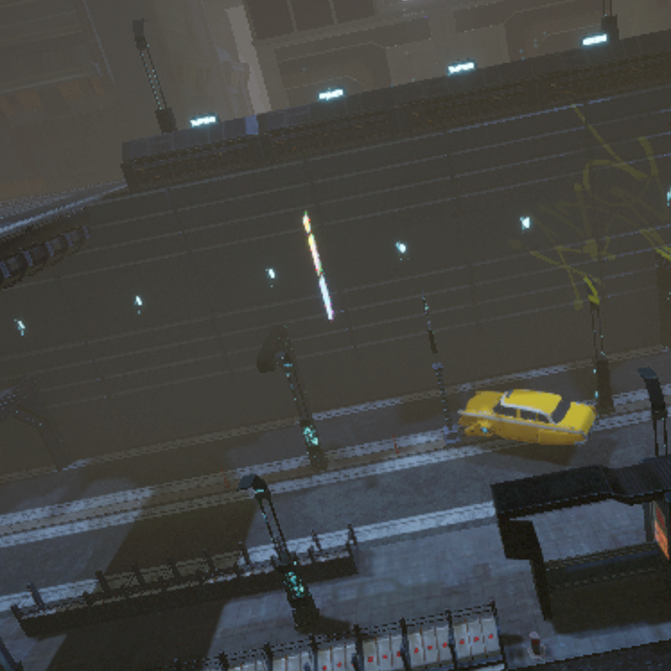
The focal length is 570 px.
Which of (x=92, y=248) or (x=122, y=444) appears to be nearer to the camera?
(x=92, y=248)

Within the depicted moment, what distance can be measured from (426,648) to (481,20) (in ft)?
113

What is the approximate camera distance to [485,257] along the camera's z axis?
83.7 feet

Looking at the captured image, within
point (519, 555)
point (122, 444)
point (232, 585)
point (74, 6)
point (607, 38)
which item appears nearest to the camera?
point (519, 555)

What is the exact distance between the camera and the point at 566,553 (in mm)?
17058

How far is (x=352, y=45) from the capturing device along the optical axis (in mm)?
35624

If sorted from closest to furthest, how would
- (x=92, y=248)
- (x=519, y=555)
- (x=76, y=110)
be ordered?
1. (x=519, y=555)
2. (x=92, y=248)
3. (x=76, y=110)

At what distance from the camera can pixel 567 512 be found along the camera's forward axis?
18470 mm

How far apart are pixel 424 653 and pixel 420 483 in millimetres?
7299

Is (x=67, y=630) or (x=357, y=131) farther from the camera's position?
(x=357, y=131)

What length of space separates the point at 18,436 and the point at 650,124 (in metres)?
32.9

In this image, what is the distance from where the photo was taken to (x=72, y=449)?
103 feet

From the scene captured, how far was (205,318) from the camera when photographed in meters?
27.7

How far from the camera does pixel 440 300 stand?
26.1 m

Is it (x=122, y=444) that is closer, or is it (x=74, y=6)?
(x=122, y=444)

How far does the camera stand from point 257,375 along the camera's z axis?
28.6 meters

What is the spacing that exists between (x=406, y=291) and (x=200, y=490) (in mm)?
12161

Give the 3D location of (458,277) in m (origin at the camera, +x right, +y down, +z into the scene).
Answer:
(5.71, -2.71, 25.58)

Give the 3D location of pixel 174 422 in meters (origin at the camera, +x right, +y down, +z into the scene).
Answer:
(-7.58, 4.11, 30.29)

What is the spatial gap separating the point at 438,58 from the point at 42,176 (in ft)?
90.3

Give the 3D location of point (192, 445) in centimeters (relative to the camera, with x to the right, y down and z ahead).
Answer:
(-655, 514, 2956)

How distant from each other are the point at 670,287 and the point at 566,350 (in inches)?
220

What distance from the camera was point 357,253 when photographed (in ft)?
84.8
